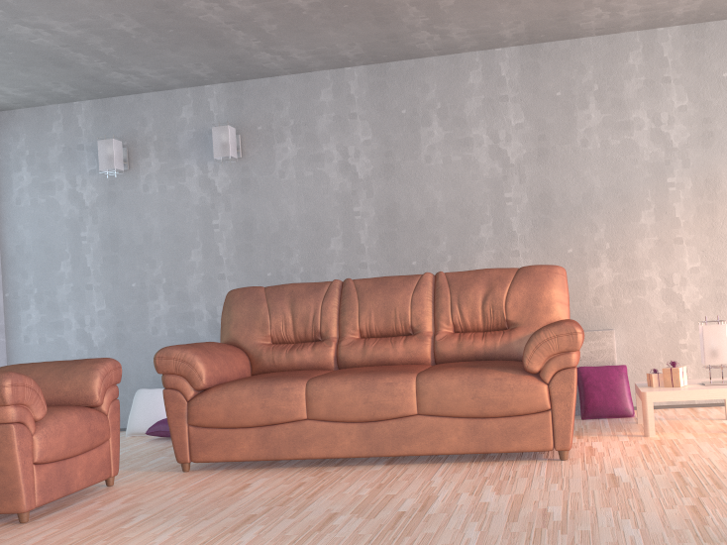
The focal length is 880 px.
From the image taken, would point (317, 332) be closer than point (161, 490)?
No

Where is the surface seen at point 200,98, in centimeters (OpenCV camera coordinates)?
(-118, -126, 643)

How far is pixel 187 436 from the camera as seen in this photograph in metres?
4.53

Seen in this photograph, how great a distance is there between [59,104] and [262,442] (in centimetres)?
358

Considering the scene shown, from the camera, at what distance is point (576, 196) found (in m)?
5.80

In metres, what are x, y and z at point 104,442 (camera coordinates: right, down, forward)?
(-1.23, 0.81, 4.21)

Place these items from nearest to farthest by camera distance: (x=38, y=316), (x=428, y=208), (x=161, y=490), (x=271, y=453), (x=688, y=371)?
(x=161, y=490) < (x=271, y=453) < (x=688, y=371) < (x=428, y=208) < (x=38, y=316)

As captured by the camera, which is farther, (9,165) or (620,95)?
(9,165)

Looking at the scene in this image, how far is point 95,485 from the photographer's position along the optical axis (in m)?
4.36

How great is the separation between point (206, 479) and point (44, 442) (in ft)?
2.89

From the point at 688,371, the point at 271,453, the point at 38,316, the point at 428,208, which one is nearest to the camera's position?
the point at 271,453

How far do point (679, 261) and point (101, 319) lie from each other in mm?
4123

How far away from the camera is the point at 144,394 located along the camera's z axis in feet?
20.4

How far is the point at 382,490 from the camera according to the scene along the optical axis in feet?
12.2

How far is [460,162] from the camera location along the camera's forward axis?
5.98 metres

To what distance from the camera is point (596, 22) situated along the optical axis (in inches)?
216

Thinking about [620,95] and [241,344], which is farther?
[620,95]

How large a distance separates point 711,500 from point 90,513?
248 cm

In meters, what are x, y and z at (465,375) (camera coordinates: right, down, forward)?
(0.49, 0.49, 4.21)

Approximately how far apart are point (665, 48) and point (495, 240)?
65.1 inches

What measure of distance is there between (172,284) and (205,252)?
348 mm

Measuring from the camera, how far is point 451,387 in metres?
4.20

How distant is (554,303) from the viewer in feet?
15.8
